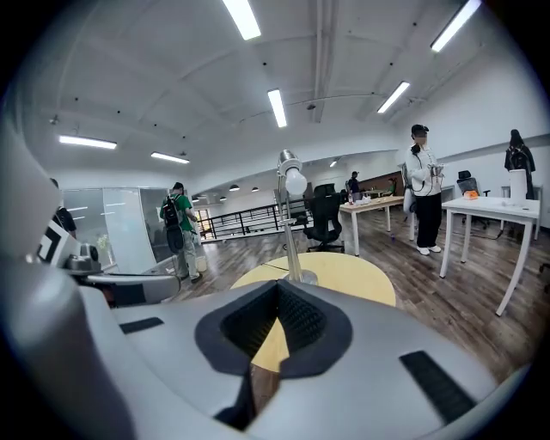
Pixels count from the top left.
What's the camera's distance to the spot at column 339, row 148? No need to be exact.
roughly 364 cm
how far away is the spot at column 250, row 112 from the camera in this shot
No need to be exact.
roughly 301 cm
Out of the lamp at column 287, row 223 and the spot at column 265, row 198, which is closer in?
the lamp at column 287, row 223
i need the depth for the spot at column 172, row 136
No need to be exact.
roughly 301 cm
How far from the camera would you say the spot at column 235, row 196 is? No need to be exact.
roughly 556 cm
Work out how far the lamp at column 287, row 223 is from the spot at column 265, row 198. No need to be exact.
roughly 499 cm
